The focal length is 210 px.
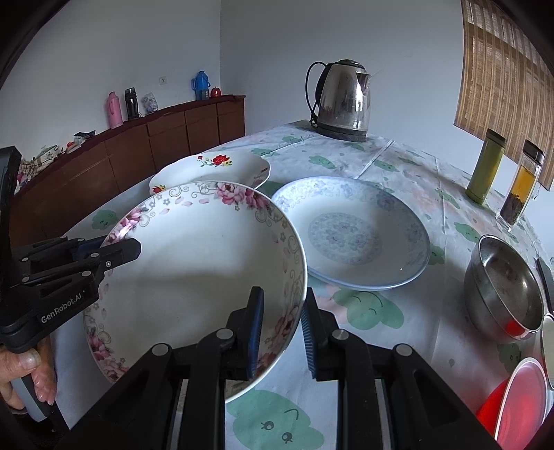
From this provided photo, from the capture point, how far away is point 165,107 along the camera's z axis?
5.636 feet

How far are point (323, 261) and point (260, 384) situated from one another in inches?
4.75

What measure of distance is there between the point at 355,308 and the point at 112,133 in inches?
74.67

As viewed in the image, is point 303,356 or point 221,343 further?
point 303,356

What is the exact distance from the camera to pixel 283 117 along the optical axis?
1.941 metres

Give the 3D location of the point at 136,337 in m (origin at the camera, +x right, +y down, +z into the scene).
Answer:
(-0.102, 0.071, 0.115)

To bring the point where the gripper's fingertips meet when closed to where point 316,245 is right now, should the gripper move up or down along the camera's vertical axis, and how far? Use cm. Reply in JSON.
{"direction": "up", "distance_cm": 3.0}

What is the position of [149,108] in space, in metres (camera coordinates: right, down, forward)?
(-1.309, -1.301, 1.542)

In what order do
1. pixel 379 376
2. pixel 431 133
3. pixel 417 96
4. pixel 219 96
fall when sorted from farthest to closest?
pixel 219 96, pixel 431 133, pixel 417 96, pixel 379 376

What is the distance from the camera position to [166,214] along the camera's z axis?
172mm

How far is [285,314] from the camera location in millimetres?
118

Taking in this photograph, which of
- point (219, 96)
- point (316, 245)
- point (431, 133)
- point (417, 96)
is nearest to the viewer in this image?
point (316, 245)

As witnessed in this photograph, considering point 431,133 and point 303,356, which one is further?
point 431,133

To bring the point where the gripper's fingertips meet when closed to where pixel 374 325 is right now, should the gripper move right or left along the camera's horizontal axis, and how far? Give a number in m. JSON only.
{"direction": "right", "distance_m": 0.076}

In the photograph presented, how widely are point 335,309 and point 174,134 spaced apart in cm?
201.8

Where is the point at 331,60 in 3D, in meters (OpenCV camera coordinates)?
(0.447, -1.526, 1.305)

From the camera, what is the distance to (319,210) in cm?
25.2

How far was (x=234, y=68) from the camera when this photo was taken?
1.838m

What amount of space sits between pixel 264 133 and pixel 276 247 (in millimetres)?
488

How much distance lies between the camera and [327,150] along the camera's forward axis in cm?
44.1

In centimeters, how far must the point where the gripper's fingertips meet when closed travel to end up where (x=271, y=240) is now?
4.3

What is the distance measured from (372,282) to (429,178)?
384 mm

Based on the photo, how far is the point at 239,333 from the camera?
7.9 cm

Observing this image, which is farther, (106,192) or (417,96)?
(106,192)

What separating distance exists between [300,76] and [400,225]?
201.1 cm

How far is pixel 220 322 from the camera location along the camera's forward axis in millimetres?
135

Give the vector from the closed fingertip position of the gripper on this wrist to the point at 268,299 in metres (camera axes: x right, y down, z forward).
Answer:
(-0.008, 0.005, 0.009)
